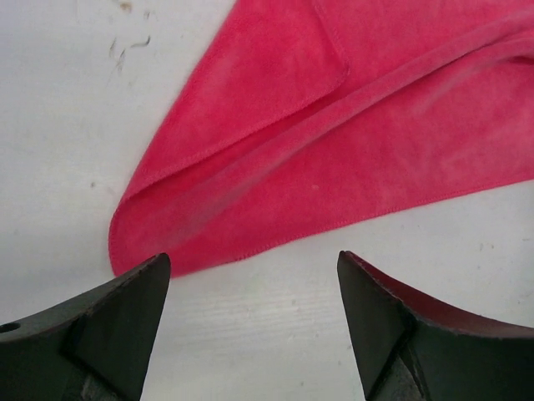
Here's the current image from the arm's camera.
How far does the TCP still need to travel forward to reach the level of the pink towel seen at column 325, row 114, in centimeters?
14.6 centimetres
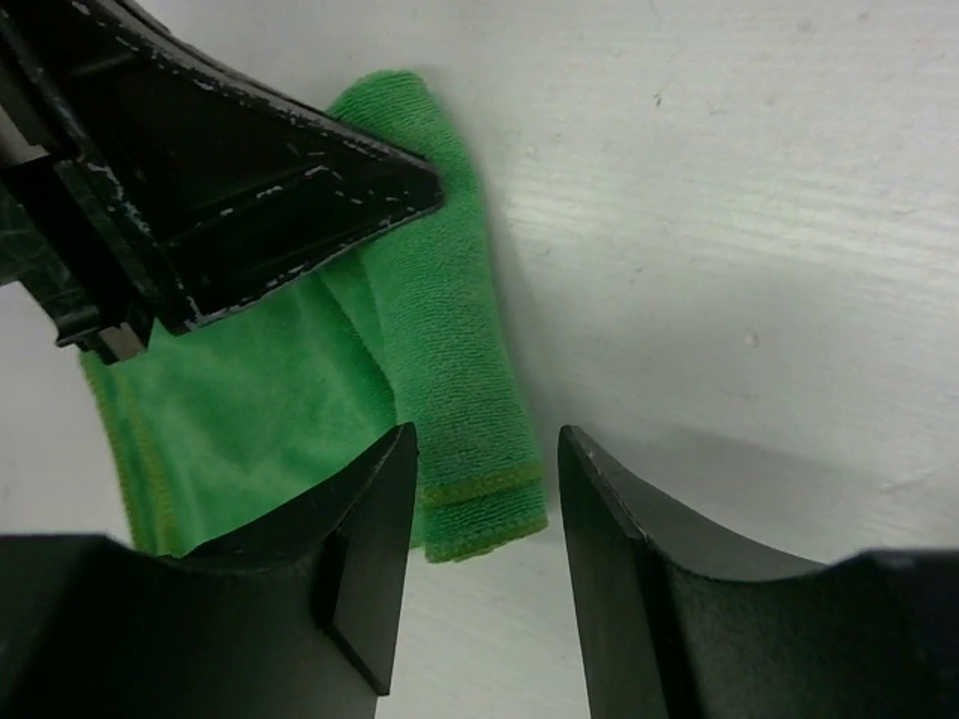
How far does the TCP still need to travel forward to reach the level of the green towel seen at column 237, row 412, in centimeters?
5.5 centimetres
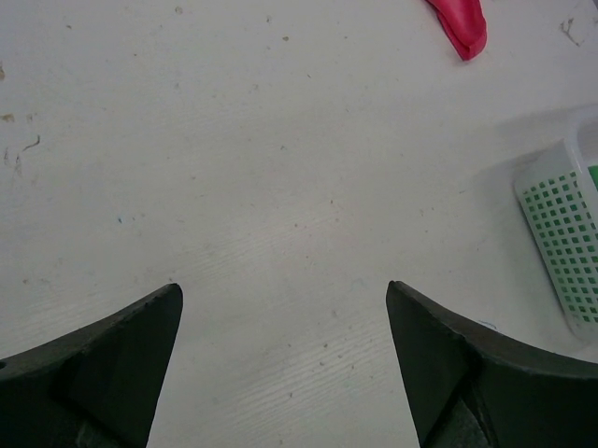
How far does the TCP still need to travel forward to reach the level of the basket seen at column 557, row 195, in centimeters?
18.4 centimetres
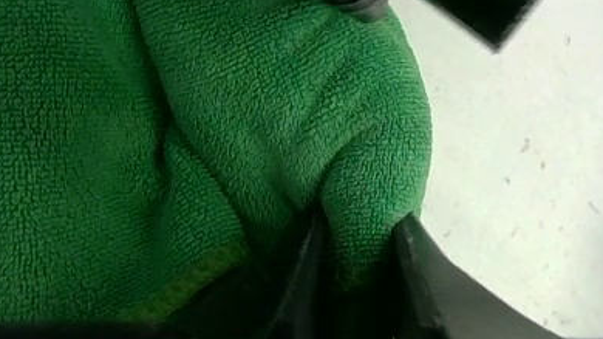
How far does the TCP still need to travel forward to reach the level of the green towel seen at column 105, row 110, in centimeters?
1.4 centimetres
